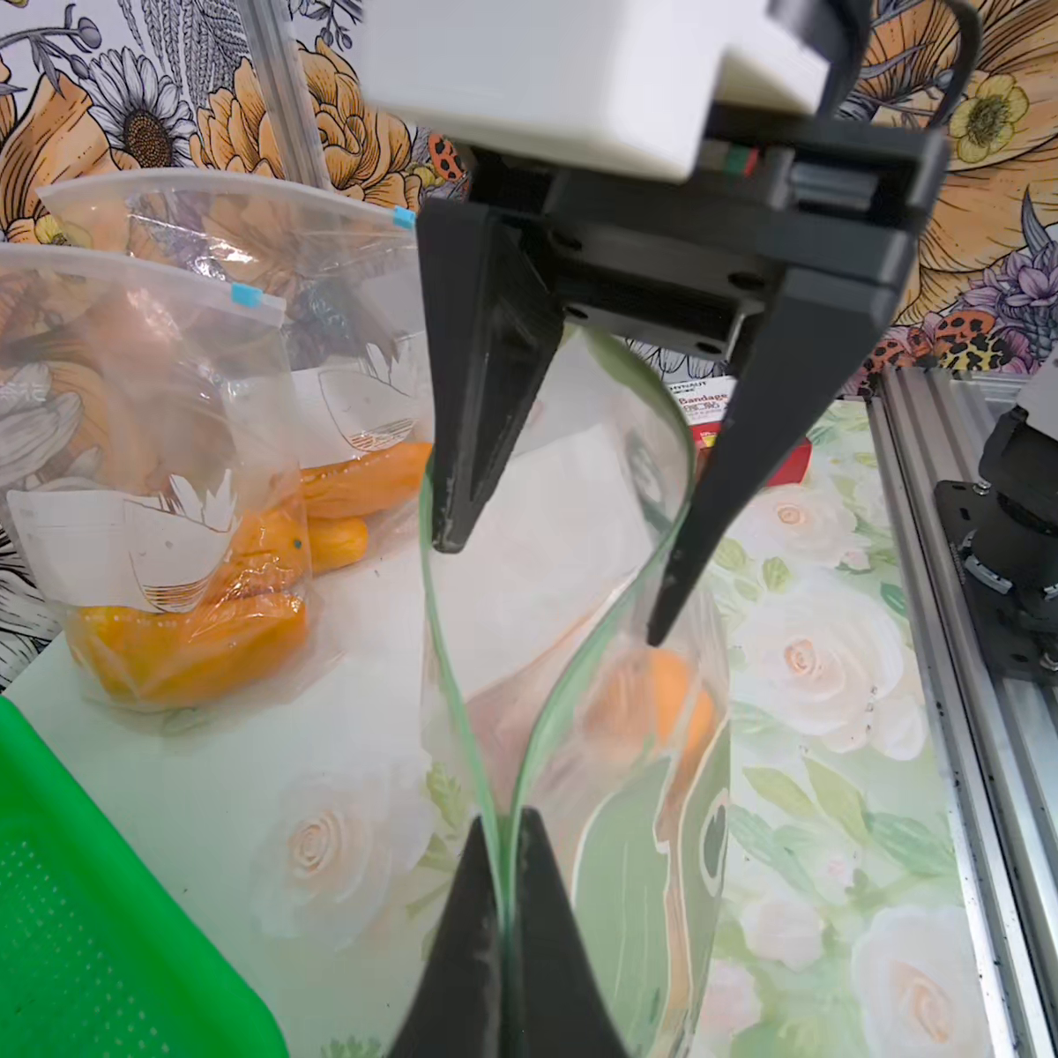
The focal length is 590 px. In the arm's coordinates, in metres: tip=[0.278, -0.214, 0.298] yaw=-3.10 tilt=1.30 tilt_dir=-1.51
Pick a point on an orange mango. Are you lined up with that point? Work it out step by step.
Orange mango: at (363, 487)
Where the gripper would land if lowered straight down: below the picture
Offset right in the picture ≈ -0.143 m
Offset up in the picture ≈ 0.354 m
Picture right, in the arm's axes = (cos(yaw), sin(yaw)) = (cos(-3.10), sin(-3.10)) = (-0.999, -0.042)
Picture up, in the arm's axes = (-sin(yaw), cos(yaw)) = (0.042, -0.999)
Move = offset right · picture right + offset up · picture up = -0.143 · (-0.999, -0.042) + 0.354 · (0.042, -0.999) = (0.158, -0.348) m
New position = tip + move = (0.278, -0.214) + (0.158, -0.348) = (0.436, -0.562) m
Distance to move = √(0.158² + (-0.348)²) = 0.382 m
Lined up (within 0.02 m)? 0.382 ≥ 0.02, so no
